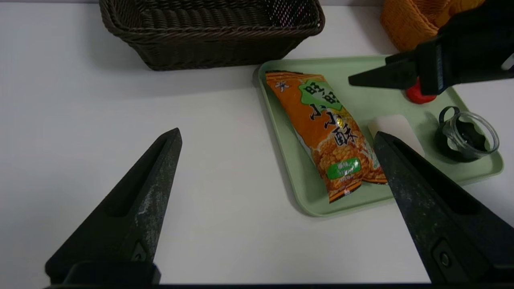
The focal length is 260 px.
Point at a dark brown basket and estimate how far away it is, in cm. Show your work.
Position in the image: (184, 34)
Endpoints: (114, 35), (313, 35)
Span in the image = 313 − 114 = 199 px
Actual span ≈ 25.8 cm
Distance from the camera = focal length × actual span ÷ span in the image = 260 × 25.8 ÷ 199 = 33.7 cm
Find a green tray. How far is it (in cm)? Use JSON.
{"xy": [370, 102], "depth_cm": 44.8}
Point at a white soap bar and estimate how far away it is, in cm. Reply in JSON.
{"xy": [393, 125], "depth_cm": 39.9}
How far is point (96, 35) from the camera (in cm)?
41.4
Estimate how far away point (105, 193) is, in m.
0.306
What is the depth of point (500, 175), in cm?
42.6
